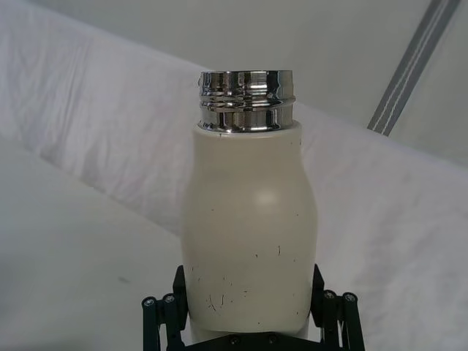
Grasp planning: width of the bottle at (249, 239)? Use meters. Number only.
0.059
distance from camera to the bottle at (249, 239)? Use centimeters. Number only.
11.5
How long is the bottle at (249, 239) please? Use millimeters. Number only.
112
